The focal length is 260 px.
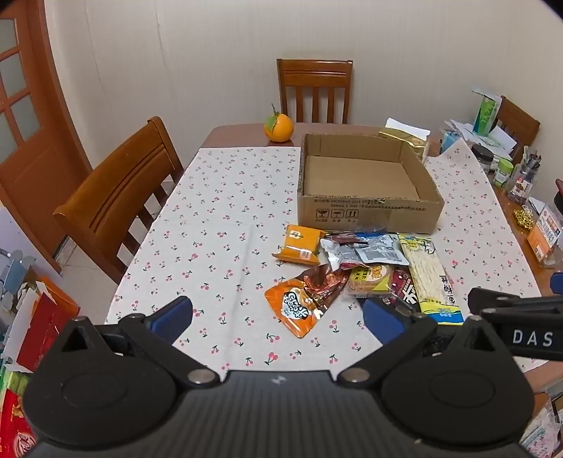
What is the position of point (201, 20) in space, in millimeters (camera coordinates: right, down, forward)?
(-405, -1136, 983)

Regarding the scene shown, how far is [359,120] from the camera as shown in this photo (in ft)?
4.47

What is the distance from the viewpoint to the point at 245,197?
529mm

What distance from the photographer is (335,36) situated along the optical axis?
40.25 inches

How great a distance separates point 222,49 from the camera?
111.7 centimetres

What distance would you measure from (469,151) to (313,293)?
1.900 feet

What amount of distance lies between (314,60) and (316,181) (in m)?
0.97

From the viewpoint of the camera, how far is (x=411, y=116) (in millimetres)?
1280

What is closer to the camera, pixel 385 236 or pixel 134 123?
pixel 385 236

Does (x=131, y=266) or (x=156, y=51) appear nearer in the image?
(x=131, y=266)

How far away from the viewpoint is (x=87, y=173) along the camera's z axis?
158.6 cm

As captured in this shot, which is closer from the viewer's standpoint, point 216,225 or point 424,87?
point 216,225

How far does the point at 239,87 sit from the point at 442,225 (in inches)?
50.64

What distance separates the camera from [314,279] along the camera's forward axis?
1.171ft

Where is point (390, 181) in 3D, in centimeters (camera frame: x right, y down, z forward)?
(24.4, -12.1, 52.9)

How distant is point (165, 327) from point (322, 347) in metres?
0.26

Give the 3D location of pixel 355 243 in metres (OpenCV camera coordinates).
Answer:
(0.118, 0.011, 0.390)

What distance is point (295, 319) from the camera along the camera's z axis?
1.100ft

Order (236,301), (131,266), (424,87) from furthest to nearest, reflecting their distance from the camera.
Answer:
(424,87)
(131,266)
(236,301)

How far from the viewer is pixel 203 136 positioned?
153.3 cm

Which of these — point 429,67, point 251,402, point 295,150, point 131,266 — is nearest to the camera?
point 251,402

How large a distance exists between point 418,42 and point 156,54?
1.45 m

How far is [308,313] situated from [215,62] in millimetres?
1399
